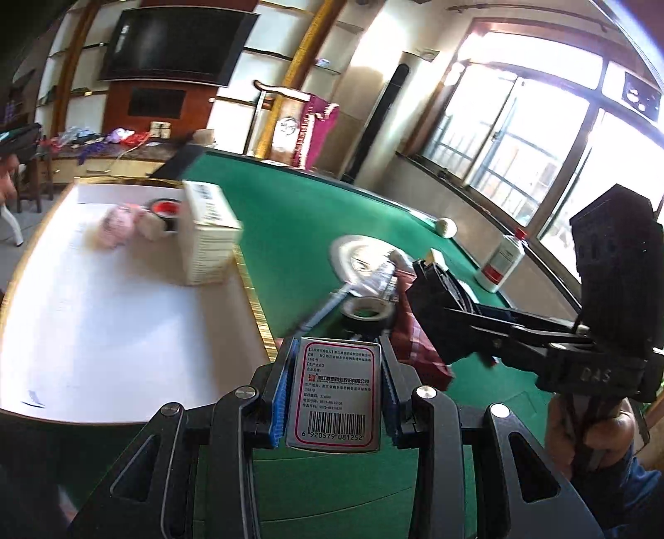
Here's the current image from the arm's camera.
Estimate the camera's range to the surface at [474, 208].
137 centimetres.
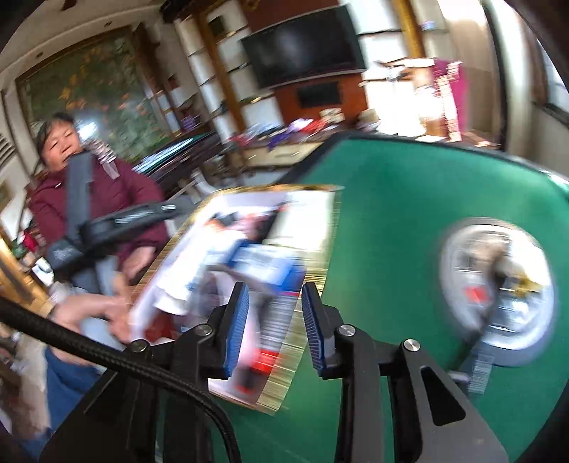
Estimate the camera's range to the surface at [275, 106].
215 centimetres.
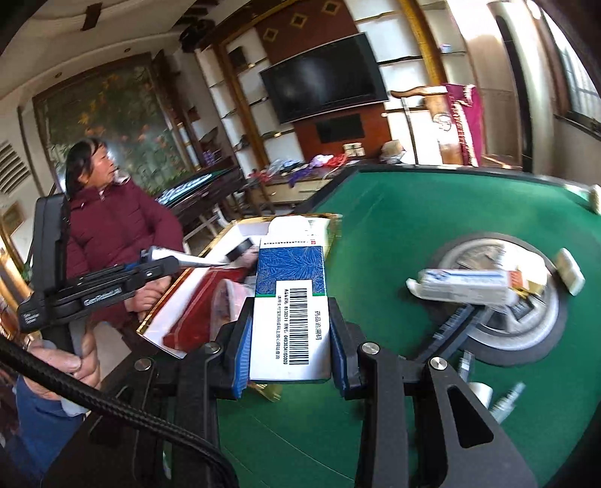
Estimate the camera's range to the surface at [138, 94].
204 centimetres.
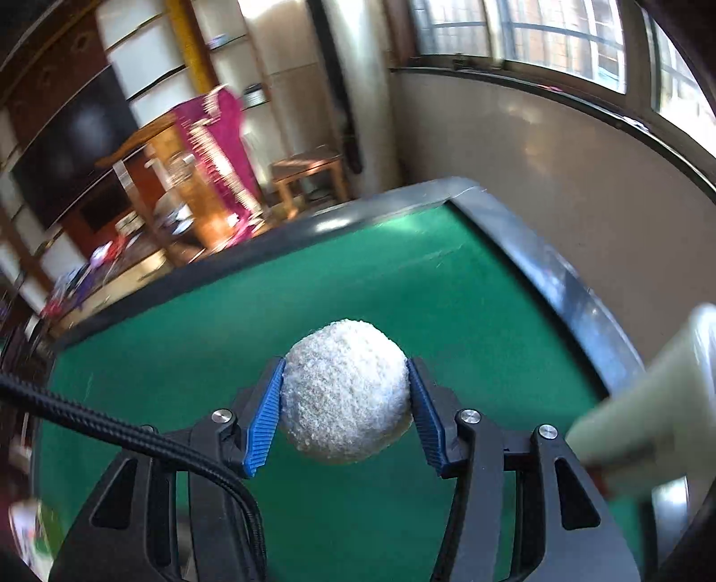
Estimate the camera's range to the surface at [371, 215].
37 centimetres.
